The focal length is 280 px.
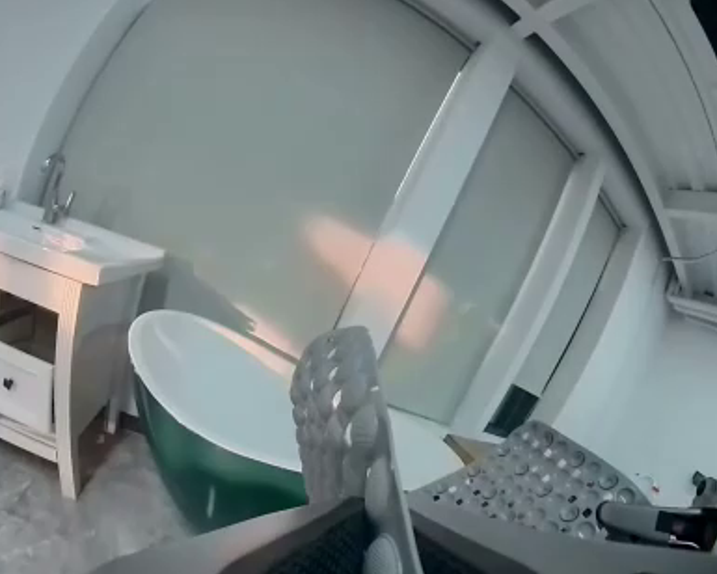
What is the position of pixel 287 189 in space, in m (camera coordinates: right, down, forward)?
(-0.308, -0.438, 1.243)

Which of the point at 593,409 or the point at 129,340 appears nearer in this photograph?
the point at 129,340

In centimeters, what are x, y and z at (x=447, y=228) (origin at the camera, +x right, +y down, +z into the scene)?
(47.2, -32.5, 149.6)

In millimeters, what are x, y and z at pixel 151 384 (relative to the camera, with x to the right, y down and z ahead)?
(-407, 171, 455)

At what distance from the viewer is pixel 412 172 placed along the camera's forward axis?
4.470 feet

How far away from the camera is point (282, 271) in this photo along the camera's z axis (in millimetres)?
1273

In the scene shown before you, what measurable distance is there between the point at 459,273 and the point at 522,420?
1.48m

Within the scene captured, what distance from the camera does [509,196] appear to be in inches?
62.43

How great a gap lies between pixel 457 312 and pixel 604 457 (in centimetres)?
272.7

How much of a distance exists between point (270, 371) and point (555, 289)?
166.5cm

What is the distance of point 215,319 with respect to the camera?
1.20m

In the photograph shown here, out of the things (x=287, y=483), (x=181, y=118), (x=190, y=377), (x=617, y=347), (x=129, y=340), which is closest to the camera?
(x=287, y=483)

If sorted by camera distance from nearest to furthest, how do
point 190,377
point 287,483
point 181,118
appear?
point 287,483 < point 190,377 < point 181,118

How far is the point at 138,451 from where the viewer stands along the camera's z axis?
0.89 meters

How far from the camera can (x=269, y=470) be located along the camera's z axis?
45.9cm

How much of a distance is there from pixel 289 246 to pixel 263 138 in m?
0.49

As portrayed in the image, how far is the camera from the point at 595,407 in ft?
6.17

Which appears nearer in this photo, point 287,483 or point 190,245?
point 287,483

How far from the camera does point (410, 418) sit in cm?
154.7

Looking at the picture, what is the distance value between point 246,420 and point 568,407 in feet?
7.52

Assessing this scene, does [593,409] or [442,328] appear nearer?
[442,328]

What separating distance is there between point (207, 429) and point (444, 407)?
155.0 cm

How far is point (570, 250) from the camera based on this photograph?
153.2 centimetres
